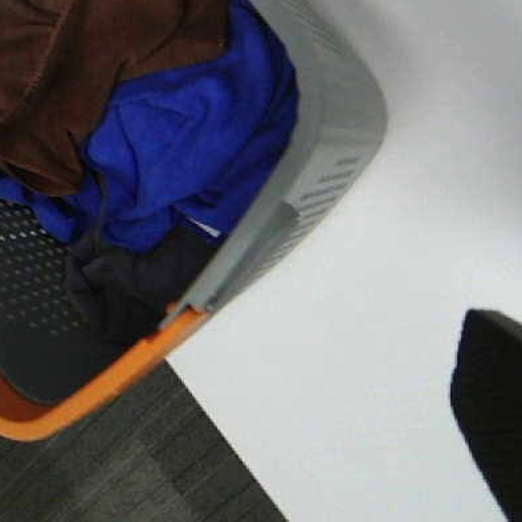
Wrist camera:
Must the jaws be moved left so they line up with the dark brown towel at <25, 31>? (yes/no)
yes
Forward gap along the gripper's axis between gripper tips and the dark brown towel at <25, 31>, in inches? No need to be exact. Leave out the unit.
14
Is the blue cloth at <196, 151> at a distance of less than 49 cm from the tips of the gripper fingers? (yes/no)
yes
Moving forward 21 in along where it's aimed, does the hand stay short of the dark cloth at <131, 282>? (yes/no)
no
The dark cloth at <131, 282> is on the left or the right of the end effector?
left
